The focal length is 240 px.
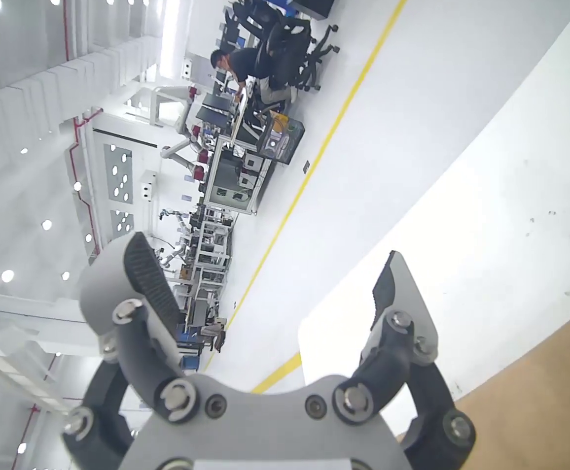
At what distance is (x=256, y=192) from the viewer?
3.55m

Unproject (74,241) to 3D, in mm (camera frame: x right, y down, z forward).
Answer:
(-6779, 188, 6938)

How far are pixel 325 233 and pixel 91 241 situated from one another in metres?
8.85

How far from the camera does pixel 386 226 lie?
1327mm

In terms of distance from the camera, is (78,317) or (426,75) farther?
(78,317)

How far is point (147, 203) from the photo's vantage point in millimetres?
7430

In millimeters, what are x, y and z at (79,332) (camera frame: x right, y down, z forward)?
(-4997, 2382, 5147)

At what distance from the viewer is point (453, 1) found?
3.777ft

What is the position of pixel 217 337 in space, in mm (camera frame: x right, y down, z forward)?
(-1282, 1950, 4329)

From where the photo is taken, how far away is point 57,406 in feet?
18.46

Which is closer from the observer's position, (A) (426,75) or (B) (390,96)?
(A) (426,75)

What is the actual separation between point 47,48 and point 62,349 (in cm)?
690.8

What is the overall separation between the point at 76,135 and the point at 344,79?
8010 mm

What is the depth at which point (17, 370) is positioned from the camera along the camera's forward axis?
4610mm

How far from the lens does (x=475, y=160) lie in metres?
0.36

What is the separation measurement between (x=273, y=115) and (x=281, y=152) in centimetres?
40.7

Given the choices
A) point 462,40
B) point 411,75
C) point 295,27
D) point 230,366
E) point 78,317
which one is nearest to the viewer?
point 462,40

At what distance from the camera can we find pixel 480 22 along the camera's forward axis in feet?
3.29

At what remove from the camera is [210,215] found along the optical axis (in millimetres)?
5918

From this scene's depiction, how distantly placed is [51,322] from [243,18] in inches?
288.08

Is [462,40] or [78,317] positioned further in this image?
[78,317]

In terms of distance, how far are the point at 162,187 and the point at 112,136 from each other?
2152 millimetres

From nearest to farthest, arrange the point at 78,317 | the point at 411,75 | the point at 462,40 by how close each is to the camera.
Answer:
the point at 462,40, the point at 411,75, the point at 78,317
